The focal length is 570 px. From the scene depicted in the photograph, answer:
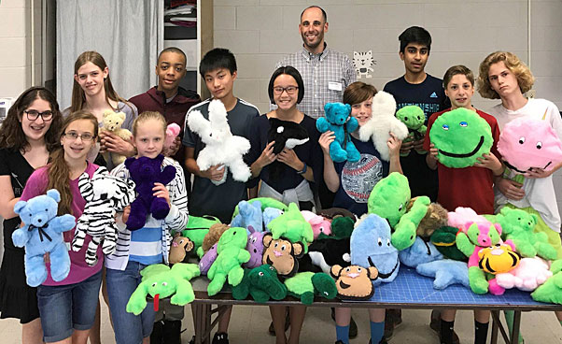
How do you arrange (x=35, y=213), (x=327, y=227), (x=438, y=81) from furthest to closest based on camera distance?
(x=438, y=81), (x=327, y=227), (x=35, y=213)

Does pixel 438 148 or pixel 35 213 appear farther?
pixel 438 148

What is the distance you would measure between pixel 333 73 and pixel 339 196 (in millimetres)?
898

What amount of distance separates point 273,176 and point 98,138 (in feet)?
2.92

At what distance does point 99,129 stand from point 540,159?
2.14 metres

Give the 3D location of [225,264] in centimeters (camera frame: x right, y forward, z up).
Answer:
(-23, 231, -37)

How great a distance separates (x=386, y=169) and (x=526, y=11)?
241 cm

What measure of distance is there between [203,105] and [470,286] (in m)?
1.60

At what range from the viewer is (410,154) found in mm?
3156

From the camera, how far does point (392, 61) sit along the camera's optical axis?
4.53 m

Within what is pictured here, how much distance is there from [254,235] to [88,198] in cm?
71

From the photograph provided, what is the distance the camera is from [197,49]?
161 inches

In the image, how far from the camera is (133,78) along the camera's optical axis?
413 cm

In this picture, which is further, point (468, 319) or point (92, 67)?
point (468, 319)

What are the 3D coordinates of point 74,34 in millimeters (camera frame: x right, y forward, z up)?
(-1482, 4074, 987)

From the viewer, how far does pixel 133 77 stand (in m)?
4.12

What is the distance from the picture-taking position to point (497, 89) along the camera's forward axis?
9.70 ft

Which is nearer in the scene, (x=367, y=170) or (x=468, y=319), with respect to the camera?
(x=367, y=170)

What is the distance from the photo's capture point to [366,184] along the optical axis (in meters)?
2.86

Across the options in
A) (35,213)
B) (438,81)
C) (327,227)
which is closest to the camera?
(35,213)

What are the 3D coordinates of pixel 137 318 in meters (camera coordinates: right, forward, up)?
(-0.63, 2.49, -0.64)

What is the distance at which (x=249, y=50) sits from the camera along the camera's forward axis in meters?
4.60

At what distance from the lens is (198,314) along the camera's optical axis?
8.90 ft
